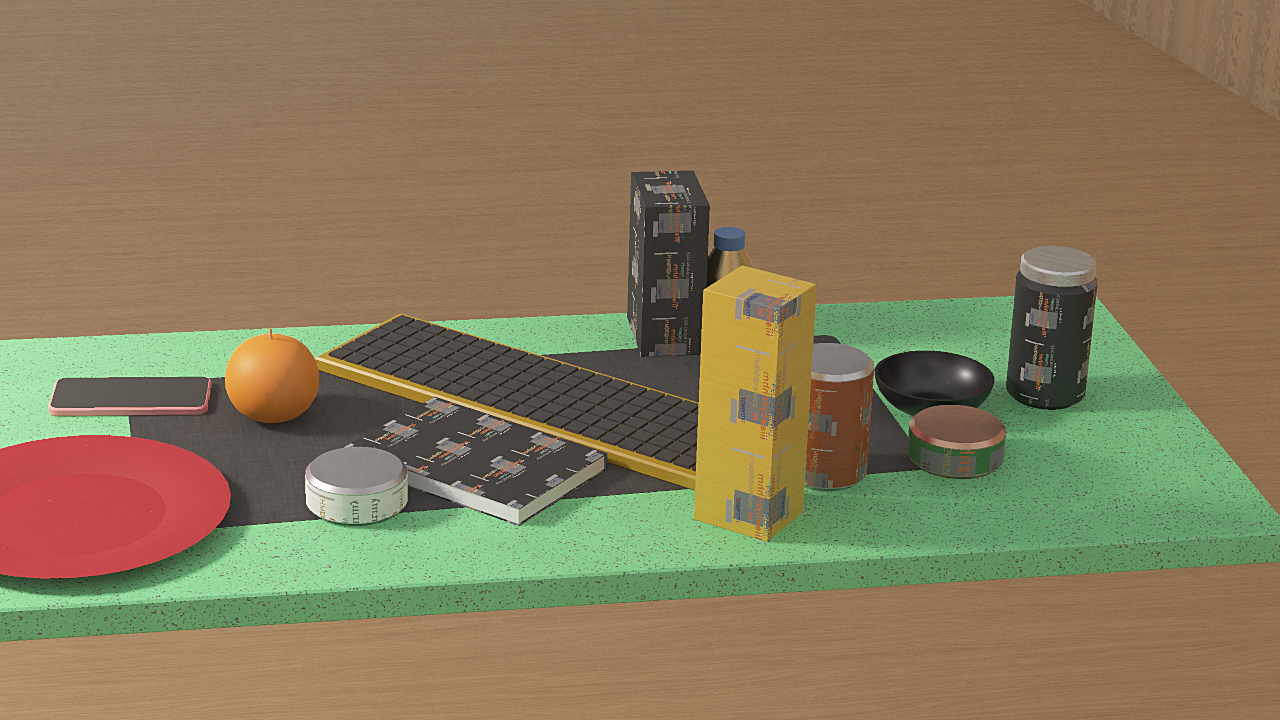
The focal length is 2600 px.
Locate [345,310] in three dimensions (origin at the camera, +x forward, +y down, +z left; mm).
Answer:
(4416, -84, 500)

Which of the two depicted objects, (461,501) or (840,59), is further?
(840,59)

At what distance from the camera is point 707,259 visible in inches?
96.20

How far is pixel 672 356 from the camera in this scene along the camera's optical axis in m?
2.48

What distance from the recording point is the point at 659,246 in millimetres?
2431

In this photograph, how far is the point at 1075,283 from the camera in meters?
2.34

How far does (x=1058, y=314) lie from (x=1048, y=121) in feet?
10.26

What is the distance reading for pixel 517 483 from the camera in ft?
7.20

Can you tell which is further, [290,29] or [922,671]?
[290,29]

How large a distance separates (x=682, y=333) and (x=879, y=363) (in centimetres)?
19.8

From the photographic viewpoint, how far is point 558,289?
4.53m

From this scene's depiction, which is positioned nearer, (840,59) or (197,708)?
(197,708)

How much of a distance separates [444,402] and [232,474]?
0.693 feet

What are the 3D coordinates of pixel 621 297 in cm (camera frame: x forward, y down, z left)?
(450.0, -10.8, 3.2)

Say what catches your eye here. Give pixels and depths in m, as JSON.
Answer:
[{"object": "box", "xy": [754, 401], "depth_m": 2.105}]

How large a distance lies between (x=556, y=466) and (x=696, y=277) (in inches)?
12.09

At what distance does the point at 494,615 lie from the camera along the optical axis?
3.50 metres

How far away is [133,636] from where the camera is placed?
11.234 feet
